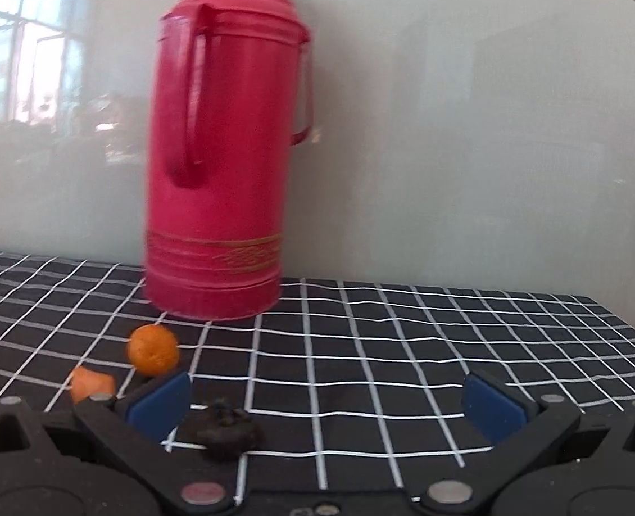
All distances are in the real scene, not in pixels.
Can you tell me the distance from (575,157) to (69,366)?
660 mm

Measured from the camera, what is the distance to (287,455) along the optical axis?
0.229 meters

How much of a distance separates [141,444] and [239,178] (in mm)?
305

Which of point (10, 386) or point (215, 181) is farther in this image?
point (215, 181)

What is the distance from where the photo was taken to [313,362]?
1.091 ft

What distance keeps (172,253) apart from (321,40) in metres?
0.299

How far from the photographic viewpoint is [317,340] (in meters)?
0.365

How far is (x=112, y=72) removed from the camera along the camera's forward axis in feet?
1.434

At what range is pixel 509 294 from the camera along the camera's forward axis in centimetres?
53.6

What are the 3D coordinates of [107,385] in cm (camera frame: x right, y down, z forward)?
(-13.4, 8.0, 23.3)

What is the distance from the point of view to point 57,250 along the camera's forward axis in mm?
488

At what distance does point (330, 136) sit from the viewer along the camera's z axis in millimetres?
484

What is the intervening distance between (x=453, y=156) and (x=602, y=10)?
0.373 metres

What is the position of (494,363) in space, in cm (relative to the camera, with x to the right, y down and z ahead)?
(16.4, 9.8, 35.5)

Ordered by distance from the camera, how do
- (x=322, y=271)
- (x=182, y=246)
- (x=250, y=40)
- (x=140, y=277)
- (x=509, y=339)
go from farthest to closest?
1. (x=322, y=271)
2. (x=140, y=277)
3. (x=509, y=339)
4. (x=182, y=246)
5. (x=250, y=40)

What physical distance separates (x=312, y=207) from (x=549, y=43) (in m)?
0.411

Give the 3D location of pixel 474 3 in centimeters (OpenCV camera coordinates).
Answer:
(20.1, -33.5, 44.4)

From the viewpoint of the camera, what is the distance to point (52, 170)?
1.512 ft

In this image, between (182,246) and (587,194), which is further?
(587,194)

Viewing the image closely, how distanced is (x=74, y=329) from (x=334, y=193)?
0.329m

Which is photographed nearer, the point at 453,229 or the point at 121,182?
the point at 121,182

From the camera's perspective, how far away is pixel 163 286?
14.82 inches

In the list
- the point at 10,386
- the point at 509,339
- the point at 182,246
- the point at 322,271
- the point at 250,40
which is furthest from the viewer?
the point at 322,271
